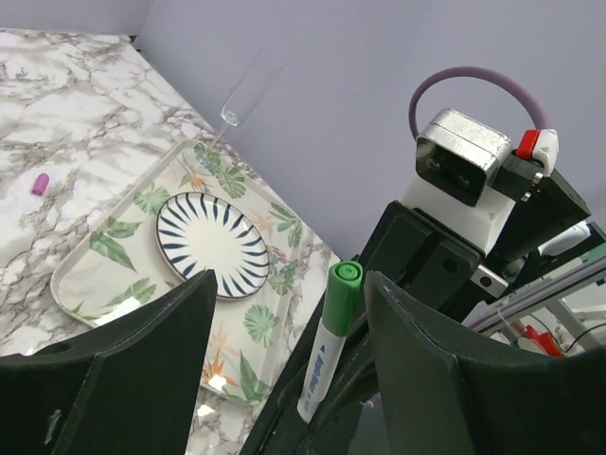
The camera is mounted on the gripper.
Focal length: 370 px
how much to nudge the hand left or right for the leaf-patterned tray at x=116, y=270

Roughly 23.6 cm left.

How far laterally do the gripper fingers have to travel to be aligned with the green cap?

About 2.0 cm right.

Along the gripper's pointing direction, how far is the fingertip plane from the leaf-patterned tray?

About 18.5 cm along the axis.

